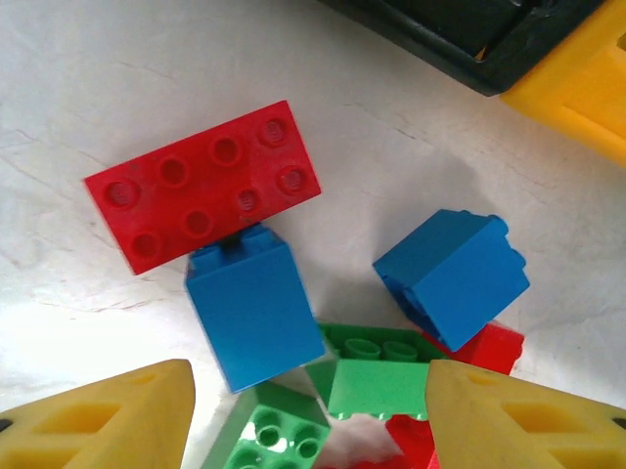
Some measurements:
(1) Which way does the blue brick at pixel (245, 285) have to go in the picture to reach the long green brick at pixel (277, 429)? Up or down?
Solution: down
(2) Looking at the image, are the gripper's fingertips to the left or to the right of the long green brick at pixel (277, 429)?
Solution: right
(3) In the frame, are the gripper jaws left or right of the blue brick at pixel (245, 285)?
Solution: right
